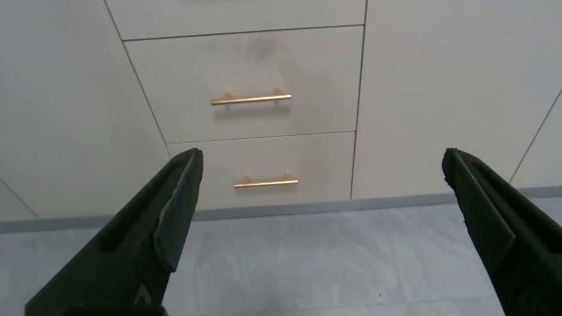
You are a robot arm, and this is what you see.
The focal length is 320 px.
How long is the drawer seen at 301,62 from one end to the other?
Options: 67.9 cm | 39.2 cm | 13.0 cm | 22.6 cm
39.2 cm
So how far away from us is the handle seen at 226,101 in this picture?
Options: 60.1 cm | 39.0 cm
60.1 cm
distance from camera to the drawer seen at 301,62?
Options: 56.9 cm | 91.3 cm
56.9 cm
